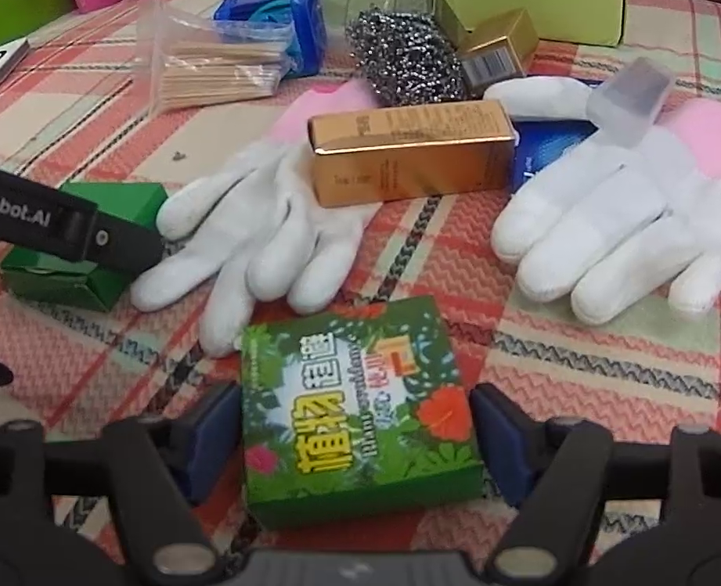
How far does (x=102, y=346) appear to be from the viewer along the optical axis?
20.4cm

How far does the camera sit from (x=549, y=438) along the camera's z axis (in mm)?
101

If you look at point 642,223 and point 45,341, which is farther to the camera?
point 45,341

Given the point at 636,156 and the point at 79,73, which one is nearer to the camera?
the point at 636,156

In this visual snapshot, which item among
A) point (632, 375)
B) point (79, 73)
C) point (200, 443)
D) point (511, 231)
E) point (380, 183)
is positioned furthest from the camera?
point (79, 73)

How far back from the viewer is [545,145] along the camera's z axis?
0.744ft

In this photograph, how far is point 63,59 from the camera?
1.471ft

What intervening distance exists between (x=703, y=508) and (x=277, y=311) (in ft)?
0.529

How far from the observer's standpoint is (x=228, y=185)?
24.0cm

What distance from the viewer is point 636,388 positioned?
0.165 m

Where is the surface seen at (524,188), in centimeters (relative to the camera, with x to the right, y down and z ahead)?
(5.9, -3.7, 20.1)

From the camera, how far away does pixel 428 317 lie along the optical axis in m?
0.155

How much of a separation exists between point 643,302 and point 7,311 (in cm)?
25.8

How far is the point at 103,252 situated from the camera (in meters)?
0.176

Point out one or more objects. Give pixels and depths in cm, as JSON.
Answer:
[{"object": "gold box", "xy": [411, 152], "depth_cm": 22.1}, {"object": "floral green box", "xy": [356, 416], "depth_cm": 13.7}, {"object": "steel scourer", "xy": [402, 56], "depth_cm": 25.3}]

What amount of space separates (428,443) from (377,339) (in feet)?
0.110

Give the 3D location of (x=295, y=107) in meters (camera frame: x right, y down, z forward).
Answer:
(-0.035, -0.099, 0.299)

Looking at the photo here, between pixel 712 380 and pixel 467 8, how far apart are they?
0.281m
